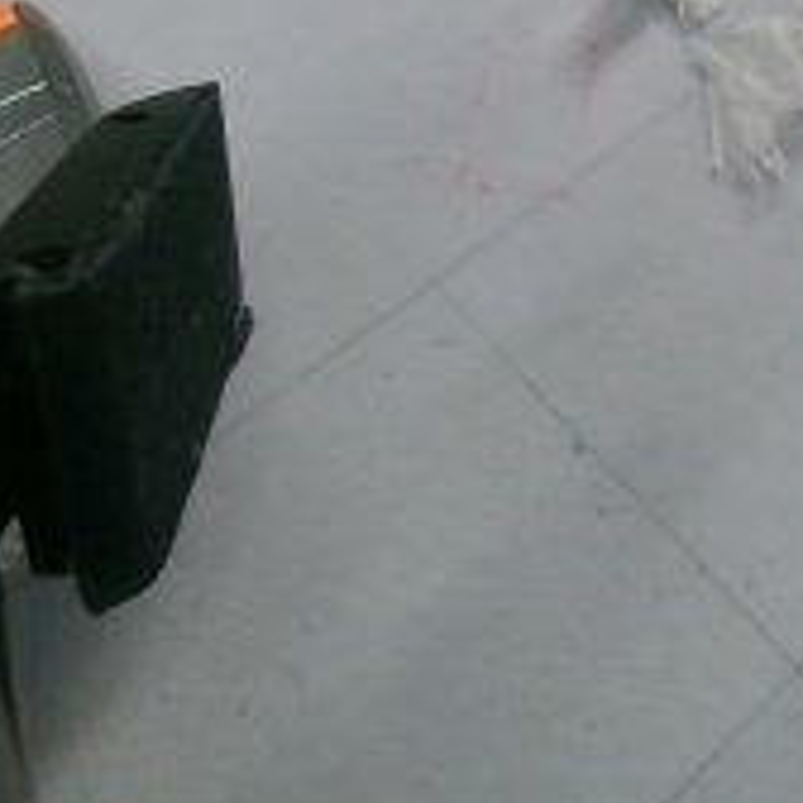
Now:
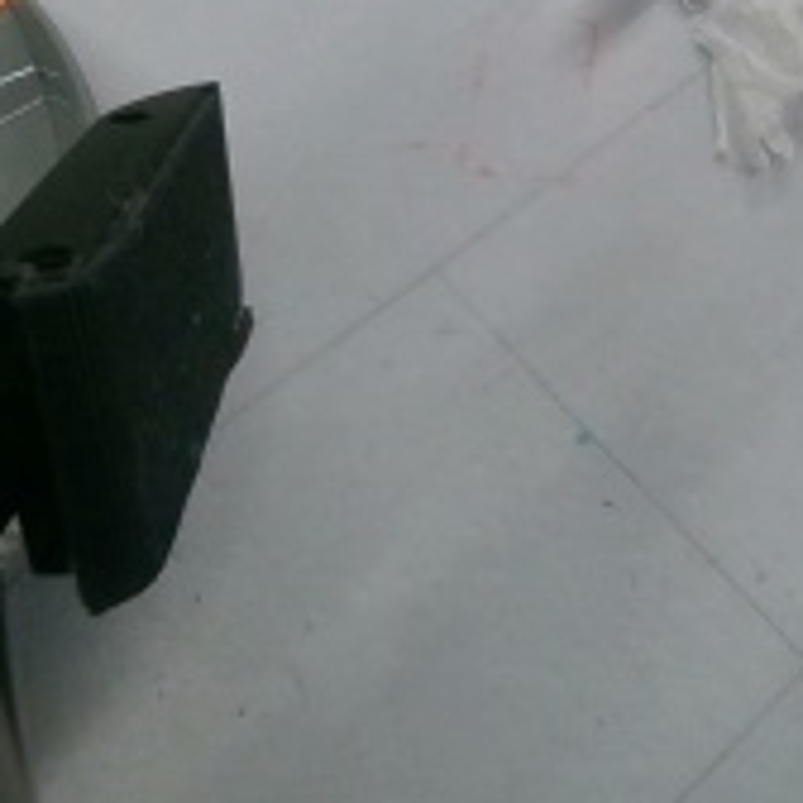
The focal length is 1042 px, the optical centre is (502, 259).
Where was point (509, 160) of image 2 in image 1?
[508, 175]
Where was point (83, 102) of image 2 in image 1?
[93, 116]
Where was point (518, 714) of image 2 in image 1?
[512, 716]
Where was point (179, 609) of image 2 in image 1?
[182, 611]
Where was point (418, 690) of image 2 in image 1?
[414, 692]
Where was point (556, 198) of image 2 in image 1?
[554, 213]
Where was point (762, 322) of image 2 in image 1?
[754, 335]
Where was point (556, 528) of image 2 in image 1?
[551, 535]
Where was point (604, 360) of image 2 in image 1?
[599, 372]
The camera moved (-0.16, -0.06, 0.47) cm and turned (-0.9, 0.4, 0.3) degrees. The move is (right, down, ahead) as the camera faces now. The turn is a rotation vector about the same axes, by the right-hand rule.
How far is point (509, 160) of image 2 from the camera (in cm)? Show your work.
In image 1: (508, 175)
Lens distortion: small
With the camera's turn undone = (508, 175) rotated by (0.9, -0.4, -0.3) degrees = (500, 158)
Disparity in x = 500 - 509 = -9 px, too small to triangulate
Depth by eye ≈ 20.6 cm
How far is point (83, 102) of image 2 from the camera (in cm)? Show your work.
In image 1: (93, 116)
Lens distortion: small
With the camera's turn undone = (93, 116) rotated by (0.9, -0.4, -0.3) degrees = (83, 101)
Disparity in y = 101 - 102 = -1 px, too small to triangulate
Depth by eye ≈ 20.9 cm
